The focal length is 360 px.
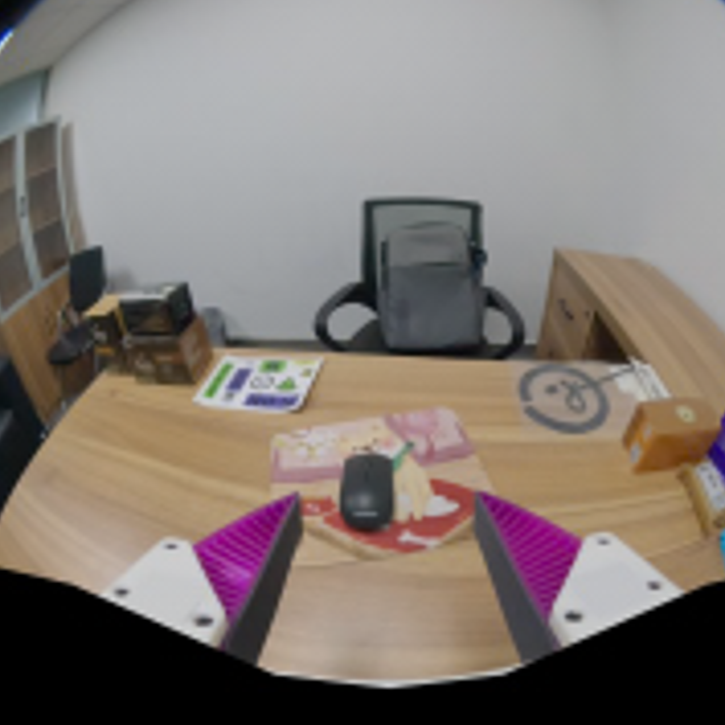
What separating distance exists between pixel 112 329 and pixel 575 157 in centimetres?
180.0

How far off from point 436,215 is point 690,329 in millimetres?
913

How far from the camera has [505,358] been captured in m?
1.05

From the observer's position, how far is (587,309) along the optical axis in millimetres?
877

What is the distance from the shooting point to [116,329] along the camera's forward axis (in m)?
0.57

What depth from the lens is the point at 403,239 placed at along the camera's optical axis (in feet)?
3.67

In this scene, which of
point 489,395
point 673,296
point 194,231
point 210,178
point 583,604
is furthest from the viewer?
point 194,231

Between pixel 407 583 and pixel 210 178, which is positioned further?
pixel 210 178

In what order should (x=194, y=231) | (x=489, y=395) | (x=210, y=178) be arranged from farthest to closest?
(x=194, y=231)
(x=210, y=178)
(x=489, y=395)

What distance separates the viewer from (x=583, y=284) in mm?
898

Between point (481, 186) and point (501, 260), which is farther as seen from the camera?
point (501, 260)

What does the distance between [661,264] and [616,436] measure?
1.11 m

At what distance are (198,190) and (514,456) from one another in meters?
1.89

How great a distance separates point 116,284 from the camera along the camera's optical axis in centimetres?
199.2

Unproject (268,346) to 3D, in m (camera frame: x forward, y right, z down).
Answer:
(2.083, -0.561, -0.097)

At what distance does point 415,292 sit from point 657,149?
1.23 metres

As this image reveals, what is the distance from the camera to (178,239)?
1764mm

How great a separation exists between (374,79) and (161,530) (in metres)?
1.68

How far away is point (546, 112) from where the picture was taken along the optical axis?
1126mm

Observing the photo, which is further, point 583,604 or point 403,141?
point 403,141

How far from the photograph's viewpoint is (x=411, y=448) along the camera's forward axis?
0.45 m

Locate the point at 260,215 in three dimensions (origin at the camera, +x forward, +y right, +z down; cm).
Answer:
(163.9, -52.2, -73.3)

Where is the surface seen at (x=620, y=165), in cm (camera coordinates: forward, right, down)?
(115.5, 119.3, -94.0)
